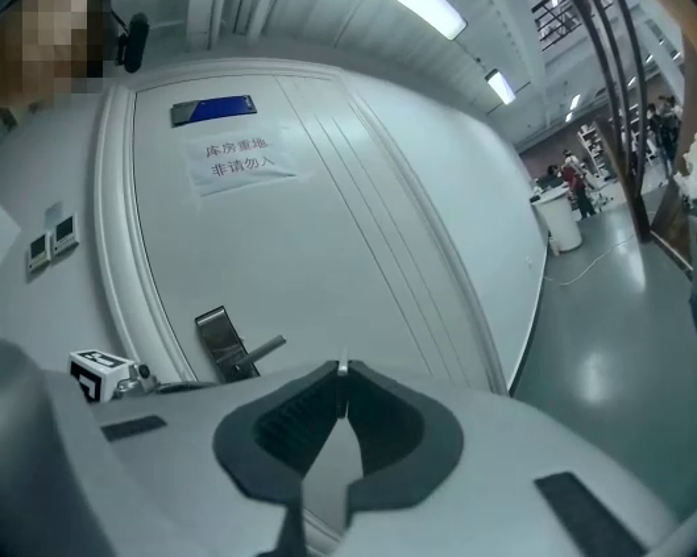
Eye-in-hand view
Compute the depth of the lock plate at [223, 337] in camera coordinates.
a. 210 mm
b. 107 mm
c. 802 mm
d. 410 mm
d
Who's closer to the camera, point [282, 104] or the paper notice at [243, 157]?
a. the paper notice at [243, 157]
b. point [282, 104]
a
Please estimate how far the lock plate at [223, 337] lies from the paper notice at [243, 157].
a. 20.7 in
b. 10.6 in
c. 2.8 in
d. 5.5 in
a
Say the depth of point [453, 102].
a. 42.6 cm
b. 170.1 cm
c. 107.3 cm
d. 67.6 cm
b
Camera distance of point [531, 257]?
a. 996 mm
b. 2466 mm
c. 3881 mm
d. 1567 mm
d
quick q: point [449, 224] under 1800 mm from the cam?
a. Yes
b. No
a
